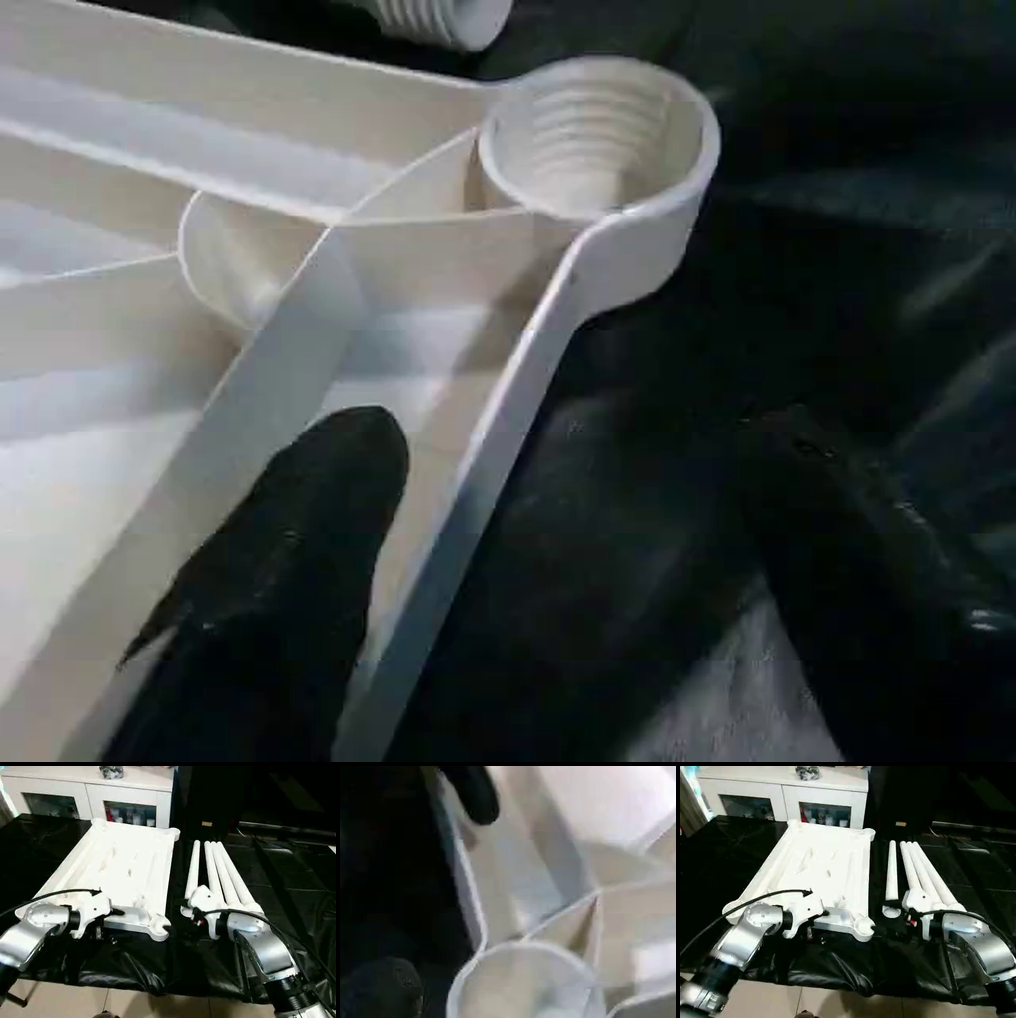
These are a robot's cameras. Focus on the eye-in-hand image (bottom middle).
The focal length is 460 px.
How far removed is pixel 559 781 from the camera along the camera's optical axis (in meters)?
0.249

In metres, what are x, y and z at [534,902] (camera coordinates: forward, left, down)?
(0.211, -0.013, 0.005)

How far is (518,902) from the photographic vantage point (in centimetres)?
21.1

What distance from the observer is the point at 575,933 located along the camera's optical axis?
16.9cm

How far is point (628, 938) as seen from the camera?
16.9cm

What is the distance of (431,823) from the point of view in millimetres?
254

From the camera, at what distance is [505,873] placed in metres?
0.223

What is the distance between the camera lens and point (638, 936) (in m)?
0.170

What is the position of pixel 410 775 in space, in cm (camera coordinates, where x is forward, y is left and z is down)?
(28.3, 5.7, -6.8)

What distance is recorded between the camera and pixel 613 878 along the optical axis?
0.633 ft

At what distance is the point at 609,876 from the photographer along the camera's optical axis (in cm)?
19.3
